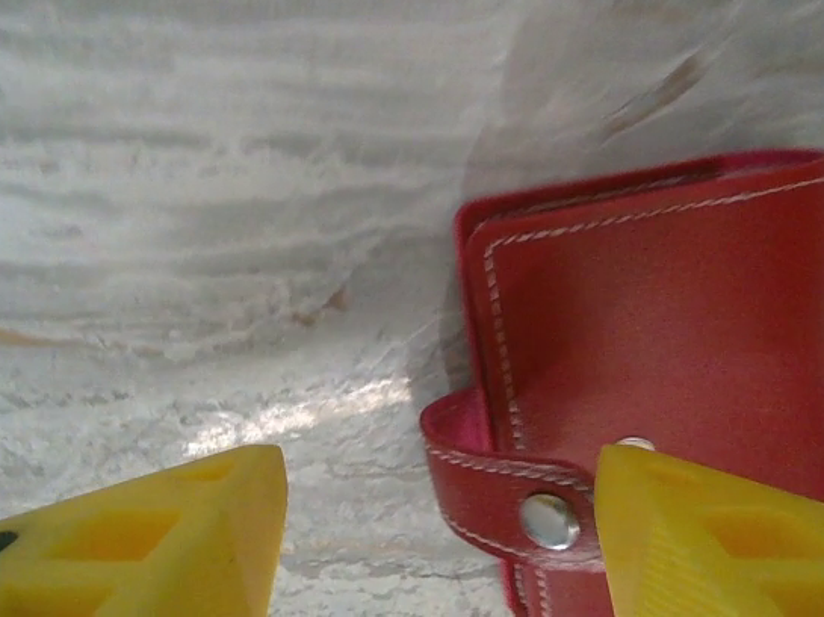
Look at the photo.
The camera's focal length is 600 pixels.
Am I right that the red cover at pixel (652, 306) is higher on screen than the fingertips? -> yes
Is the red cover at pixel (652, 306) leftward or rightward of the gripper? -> right
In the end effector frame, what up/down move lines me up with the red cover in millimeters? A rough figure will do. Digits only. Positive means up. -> 14
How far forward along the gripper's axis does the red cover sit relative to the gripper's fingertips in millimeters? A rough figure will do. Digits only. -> 30
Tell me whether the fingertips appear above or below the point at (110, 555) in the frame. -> above
